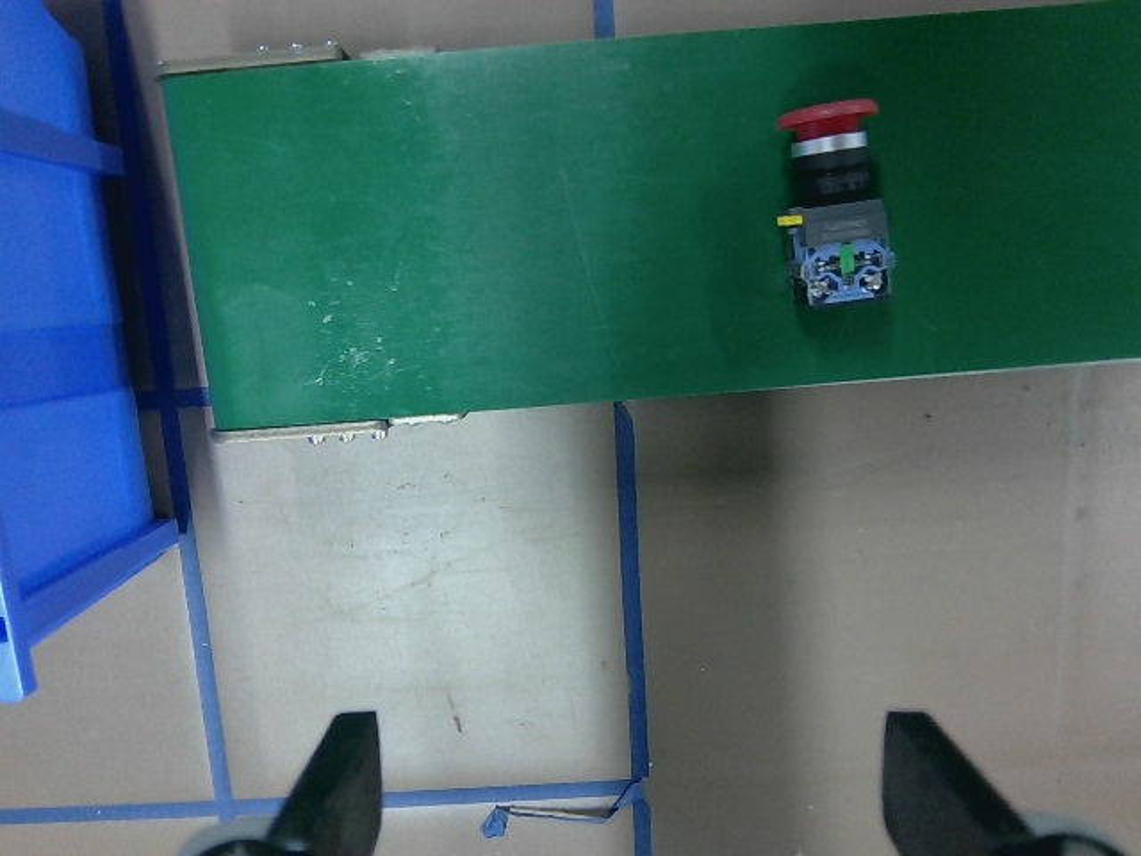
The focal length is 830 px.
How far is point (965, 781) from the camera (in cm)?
11.9
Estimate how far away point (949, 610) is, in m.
0.46
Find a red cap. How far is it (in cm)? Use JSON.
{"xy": [838, 116], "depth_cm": 33.4}
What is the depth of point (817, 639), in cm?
45.8
